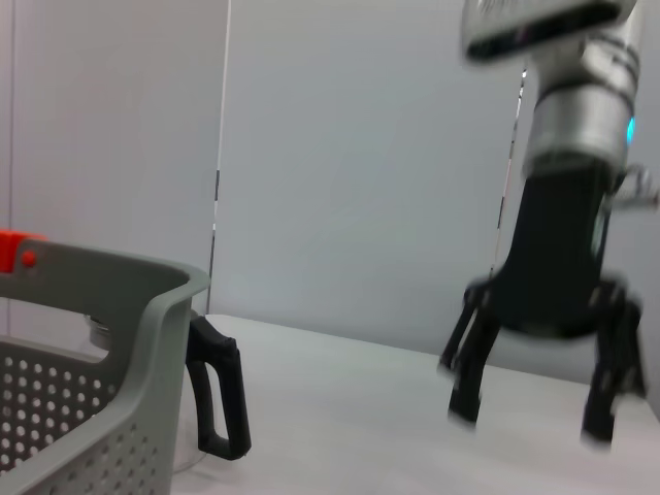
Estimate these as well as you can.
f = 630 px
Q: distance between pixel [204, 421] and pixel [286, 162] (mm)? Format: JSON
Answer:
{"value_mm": 449}
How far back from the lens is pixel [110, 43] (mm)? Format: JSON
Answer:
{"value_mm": 616}
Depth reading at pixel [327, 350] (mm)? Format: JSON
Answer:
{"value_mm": 800}
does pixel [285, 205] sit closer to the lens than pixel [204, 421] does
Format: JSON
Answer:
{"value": false}
